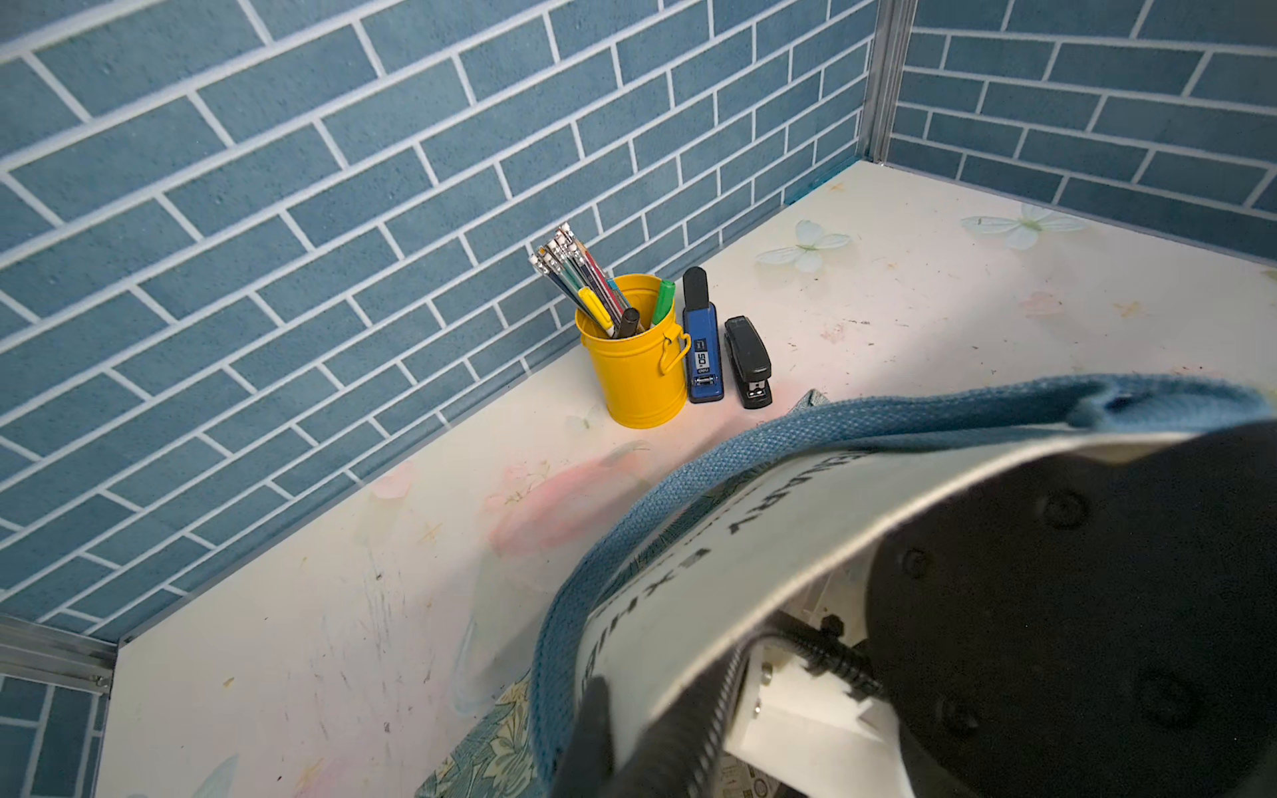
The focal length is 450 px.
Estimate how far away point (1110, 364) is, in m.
0.407
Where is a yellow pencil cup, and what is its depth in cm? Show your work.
Pixel: (636, 364)
Endpoints: (595, 368), (684, 333)
Size in pixels = sqrt((684 - 595)^2 + (368 - 333)^2) = 96 px
True size ≈ 9.1 cm
Depth = focal length * true size / size in pixels = 450 * 9.1 / 96 = 42.7 cm
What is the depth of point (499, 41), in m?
0.394
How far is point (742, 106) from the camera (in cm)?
56.2
